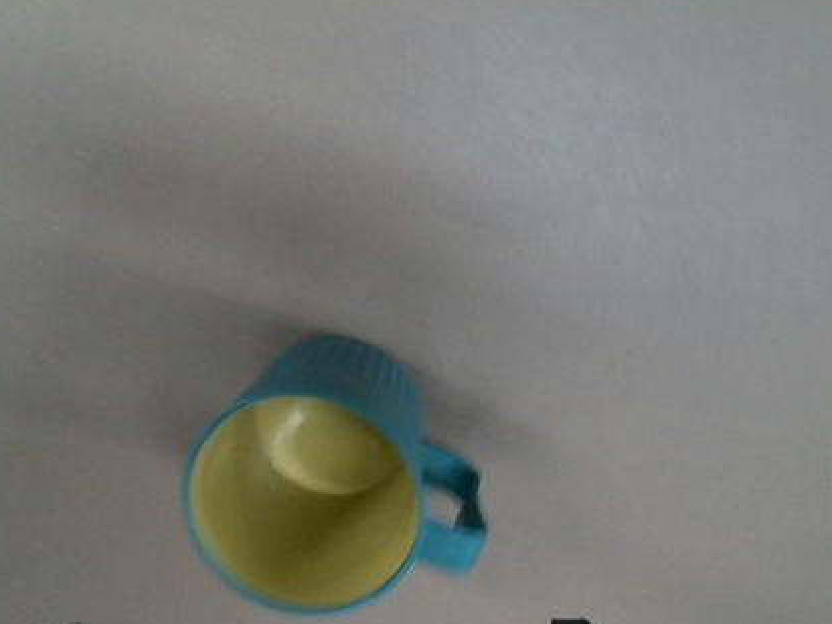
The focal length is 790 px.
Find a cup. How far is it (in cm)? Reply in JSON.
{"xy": [306, 483], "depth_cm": 34.9}
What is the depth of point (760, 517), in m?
0.340
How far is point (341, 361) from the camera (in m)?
0.301
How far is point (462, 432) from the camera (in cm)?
34.3
